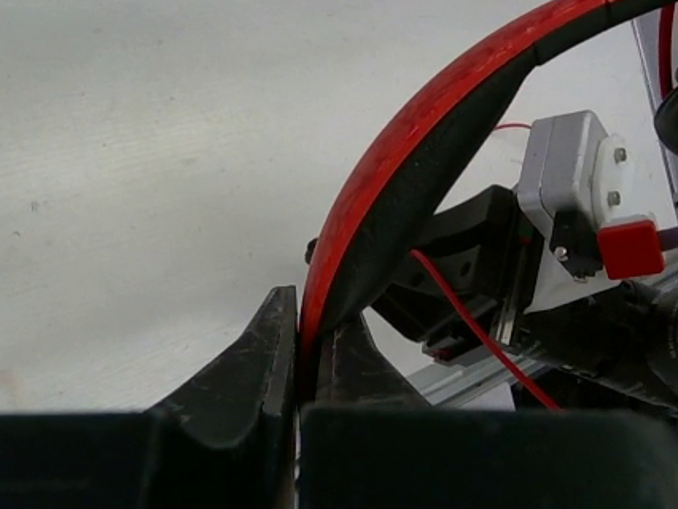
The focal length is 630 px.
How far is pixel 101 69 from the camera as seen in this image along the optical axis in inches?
15.86

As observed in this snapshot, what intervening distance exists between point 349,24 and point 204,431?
481mm

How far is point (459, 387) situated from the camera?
0.54 metres

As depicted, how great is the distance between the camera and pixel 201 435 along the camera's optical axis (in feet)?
0.22

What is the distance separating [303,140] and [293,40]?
7.8 centimetres

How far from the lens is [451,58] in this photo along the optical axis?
55.7 centimetres

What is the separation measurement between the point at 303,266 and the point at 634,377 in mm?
248

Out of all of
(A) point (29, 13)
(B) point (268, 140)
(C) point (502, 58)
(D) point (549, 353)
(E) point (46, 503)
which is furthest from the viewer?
(B) point (268, 140)

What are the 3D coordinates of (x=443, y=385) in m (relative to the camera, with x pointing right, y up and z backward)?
(0.088, -0.111, -0.530)

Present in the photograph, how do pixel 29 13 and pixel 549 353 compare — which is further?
pixel 29 13

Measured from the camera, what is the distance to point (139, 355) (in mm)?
409

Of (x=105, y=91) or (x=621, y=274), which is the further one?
(x=105, y=91)

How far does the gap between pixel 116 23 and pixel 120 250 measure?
151 millimetres

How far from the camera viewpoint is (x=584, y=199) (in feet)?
0.73

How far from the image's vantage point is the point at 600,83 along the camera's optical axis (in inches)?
26.09

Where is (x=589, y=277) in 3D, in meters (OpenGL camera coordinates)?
(0.097, -0.009, -0.241)

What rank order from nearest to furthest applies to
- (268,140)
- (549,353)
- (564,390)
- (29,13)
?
1. (549,353)
2. (29,13)
3. (268,140)
4. (564,390)

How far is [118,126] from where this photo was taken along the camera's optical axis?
407 millimetres

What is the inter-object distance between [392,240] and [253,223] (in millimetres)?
347

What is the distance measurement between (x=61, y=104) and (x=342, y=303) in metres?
0.34

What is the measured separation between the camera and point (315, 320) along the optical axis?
0.12 meters

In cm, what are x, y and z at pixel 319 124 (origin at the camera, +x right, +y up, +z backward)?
(-1.5, 10.1, -48.5)

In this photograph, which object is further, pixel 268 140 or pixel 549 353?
pixel 268 140
